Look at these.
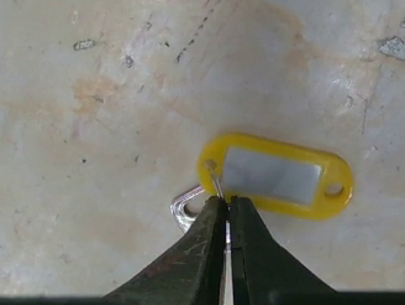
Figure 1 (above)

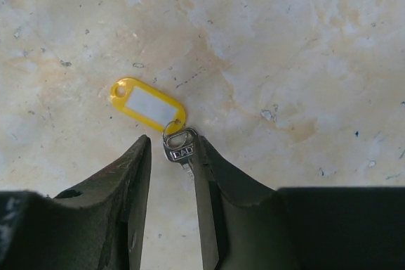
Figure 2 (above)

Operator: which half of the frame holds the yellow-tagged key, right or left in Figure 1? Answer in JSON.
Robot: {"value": "right"}
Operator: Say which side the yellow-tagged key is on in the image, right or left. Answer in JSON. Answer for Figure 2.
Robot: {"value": "left"}
